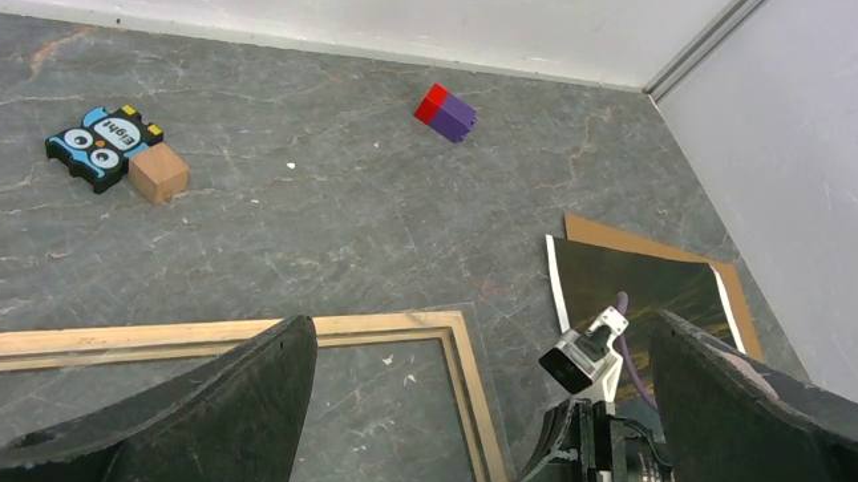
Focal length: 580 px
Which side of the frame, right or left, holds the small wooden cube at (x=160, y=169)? left
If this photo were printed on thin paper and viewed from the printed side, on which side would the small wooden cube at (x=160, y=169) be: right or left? left
